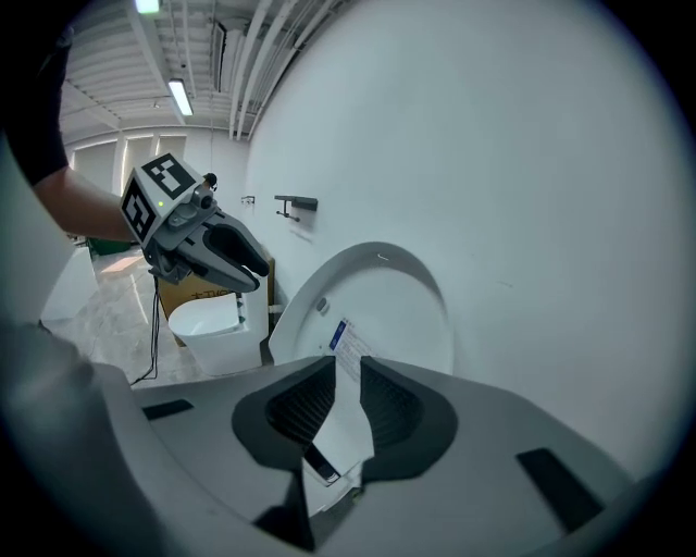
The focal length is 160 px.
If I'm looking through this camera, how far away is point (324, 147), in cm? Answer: 55.3cm.
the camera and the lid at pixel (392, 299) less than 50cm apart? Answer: yes
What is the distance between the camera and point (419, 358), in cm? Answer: Roughly 23.2cm from the viewpoint.
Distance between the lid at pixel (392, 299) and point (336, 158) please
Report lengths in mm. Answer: approx 521mm
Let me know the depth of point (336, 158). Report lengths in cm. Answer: It's roughly 50.3cm from the lens.
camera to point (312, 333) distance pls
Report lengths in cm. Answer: Estimated at 41.8cm.
